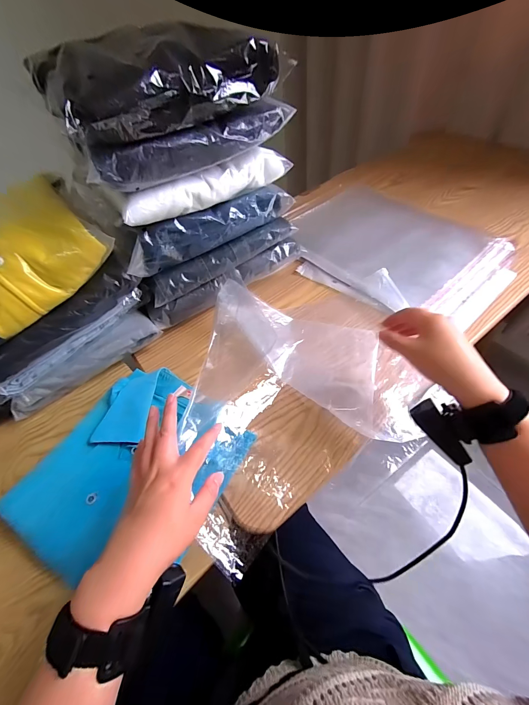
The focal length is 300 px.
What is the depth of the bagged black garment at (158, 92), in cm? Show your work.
Edges: (47, 106), (278, 46)
Real size ≈ 27.8 cm
Apparent size = sqrt((278 - 47)^2 + (106 - 46)^2) = 239 px
Depth = focal length * real size / apparent size = 300 * 27.8 / 239 = 34.9 cm
